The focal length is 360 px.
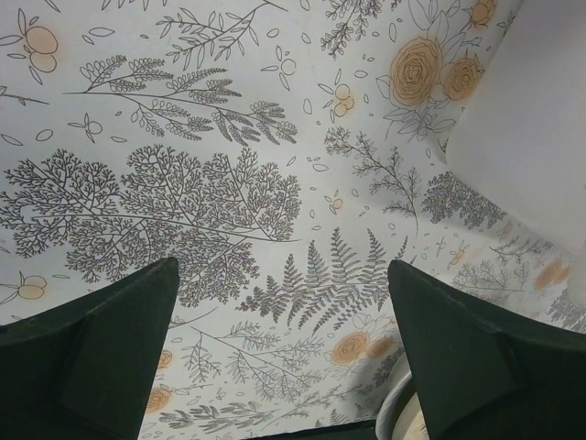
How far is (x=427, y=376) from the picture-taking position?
0.110 m

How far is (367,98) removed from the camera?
0.691ft

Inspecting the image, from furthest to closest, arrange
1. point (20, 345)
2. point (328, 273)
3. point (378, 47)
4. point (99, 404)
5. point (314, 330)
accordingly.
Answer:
point (314, 330)
point (328, 273)
point (378, 47)
point (99, 404)
point (20, 345)

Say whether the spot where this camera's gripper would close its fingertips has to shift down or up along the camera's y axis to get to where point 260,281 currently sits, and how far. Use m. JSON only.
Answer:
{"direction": "down", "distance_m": 0.022}

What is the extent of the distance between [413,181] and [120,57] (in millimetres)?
200

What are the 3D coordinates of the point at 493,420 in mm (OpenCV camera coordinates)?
(44, 42, 76)

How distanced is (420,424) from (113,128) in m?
0.385

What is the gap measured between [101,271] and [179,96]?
4.03 inches

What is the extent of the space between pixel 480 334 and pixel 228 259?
16.6 cm

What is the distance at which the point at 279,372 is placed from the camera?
30.5 centimetres

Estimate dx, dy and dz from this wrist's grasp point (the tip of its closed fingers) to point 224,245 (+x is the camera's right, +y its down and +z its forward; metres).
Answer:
(-0.036, -0.005, 0.069)

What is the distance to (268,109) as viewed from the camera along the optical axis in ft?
0.621

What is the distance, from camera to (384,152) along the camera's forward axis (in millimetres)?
236

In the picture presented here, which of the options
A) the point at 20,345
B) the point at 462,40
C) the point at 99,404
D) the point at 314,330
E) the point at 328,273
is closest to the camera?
the point at 20,345

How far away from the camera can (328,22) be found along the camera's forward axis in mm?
180

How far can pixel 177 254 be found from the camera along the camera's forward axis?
0.208 metres

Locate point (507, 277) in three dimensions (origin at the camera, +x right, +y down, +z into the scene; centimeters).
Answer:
(24.7, 6.0, 39.7)

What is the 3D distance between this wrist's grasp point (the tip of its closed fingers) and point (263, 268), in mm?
93

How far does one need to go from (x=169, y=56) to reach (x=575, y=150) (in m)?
0.190

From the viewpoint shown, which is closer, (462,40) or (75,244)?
(75,244)

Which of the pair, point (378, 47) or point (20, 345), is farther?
point (378, 47)

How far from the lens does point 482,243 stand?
1.116 ft

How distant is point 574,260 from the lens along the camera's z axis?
1.483ft

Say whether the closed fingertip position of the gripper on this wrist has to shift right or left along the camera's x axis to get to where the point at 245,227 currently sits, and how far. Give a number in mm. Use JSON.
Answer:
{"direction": "left", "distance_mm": 23}

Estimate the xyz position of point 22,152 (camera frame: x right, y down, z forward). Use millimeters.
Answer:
(-113, -30, 153)

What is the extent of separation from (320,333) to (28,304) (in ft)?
0.676

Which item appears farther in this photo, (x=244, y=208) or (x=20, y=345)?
(x=244, y=208)
